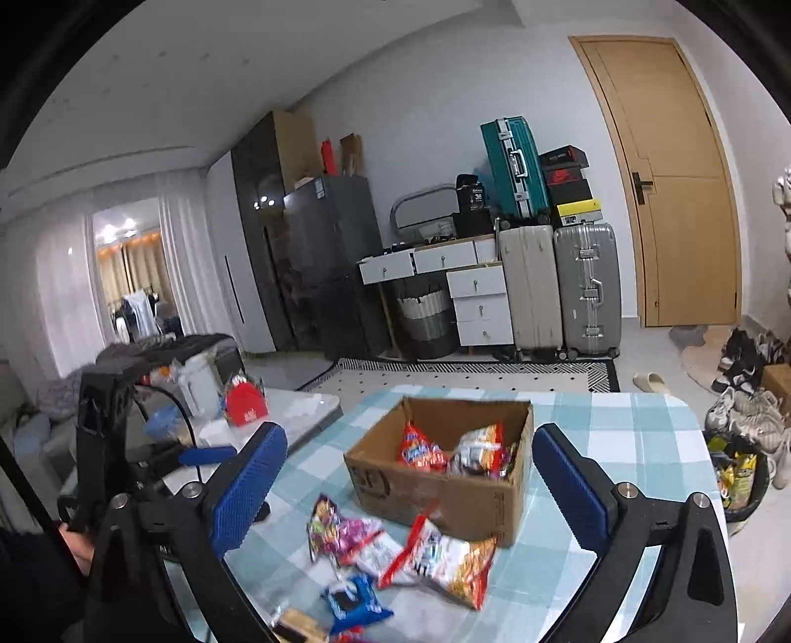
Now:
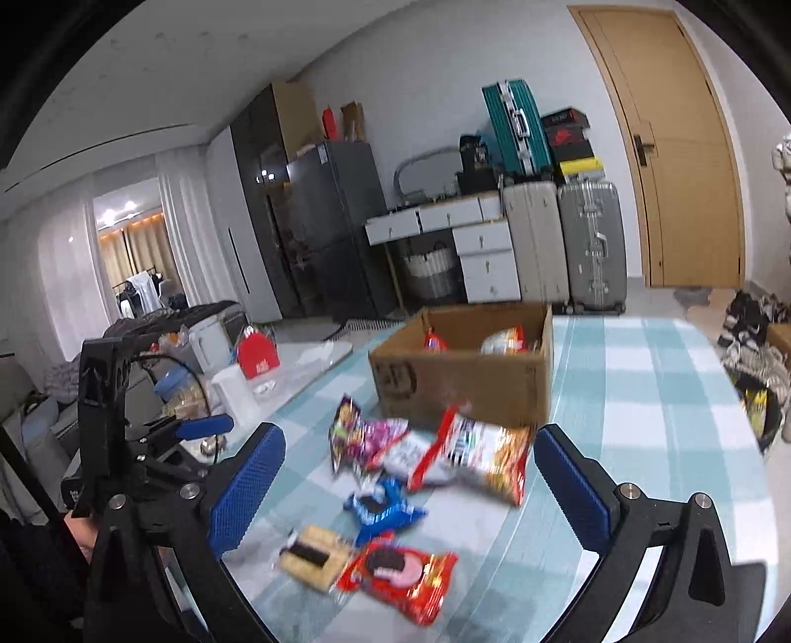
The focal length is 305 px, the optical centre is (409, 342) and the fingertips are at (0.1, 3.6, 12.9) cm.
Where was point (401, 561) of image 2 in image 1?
out of view
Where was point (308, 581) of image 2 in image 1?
out of view
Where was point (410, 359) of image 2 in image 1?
[383, 470]
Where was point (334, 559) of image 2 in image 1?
[312, 641]
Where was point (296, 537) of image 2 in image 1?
[278, 618]
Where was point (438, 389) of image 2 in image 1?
[411, 494]
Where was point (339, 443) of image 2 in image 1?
[316, 538]
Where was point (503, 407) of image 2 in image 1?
[471, 520]
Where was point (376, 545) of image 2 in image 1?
[347, 638]
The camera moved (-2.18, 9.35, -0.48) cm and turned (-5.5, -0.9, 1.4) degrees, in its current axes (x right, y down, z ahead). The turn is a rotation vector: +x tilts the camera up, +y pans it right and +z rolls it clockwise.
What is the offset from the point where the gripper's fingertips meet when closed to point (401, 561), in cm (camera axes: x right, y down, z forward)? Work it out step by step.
Match in image 1: out of view, so can't triangulate
Estimated depth ≈ 18.4 cm
Right of the camera ≈ -0.6 cm
Down from the camera ≈ 16.5 cm
From the fingertips = (right, down, depth) − fingertips = (-0.6, 16.5, 18.4) − (0.1, 3.6, 12.9) = (-0.7, 12.9, 5.5) cm
Would closing now pinch that exact spot? no
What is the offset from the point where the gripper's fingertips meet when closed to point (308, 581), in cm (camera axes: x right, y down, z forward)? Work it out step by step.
Match in image 1: out of view, so can't triangulate
Estimated depth ≈ 19.4 cm
Right of the camera ≈ -8.9 cm
Down from the camera ≈ 21.1 cm
From the fingertips = (right, down, depth) − fingertips = (-8.9, 21.1, 19.4) − (0.1, 3.6, 12.9) = (-9.0, 17.5, 6.5) cm
Would closing now pinch that exact spot? no
